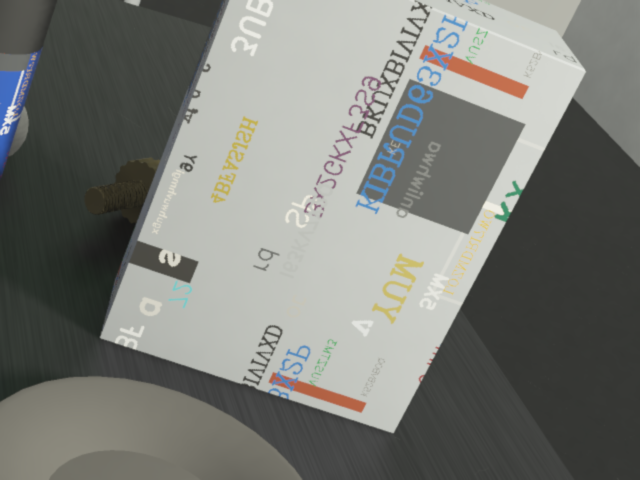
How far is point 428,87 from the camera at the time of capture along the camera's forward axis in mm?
514

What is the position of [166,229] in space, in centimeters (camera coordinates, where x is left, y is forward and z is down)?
(7.1, 54.1, -0.5)

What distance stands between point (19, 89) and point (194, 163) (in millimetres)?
90

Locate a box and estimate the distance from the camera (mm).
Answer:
[337, 193], 535 mm

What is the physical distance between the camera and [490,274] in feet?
10.597

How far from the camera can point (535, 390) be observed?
8.964 feet

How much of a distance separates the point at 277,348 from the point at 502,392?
17.3cm

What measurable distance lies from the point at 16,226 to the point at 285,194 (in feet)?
0.572

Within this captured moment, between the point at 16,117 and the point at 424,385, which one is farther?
the point at 424,385

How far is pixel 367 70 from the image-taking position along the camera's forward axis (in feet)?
1.671

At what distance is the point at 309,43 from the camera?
1.650ft

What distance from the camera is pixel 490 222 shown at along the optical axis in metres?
0.544

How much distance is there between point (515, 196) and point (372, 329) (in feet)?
0.313

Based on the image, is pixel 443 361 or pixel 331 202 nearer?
pixel 331 202

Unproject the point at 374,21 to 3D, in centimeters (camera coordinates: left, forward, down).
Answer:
(-2.3, 50.0, -9.3)

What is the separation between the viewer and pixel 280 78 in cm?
51.0

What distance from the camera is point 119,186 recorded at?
2.148 feet

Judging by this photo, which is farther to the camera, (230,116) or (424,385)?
(424,385)
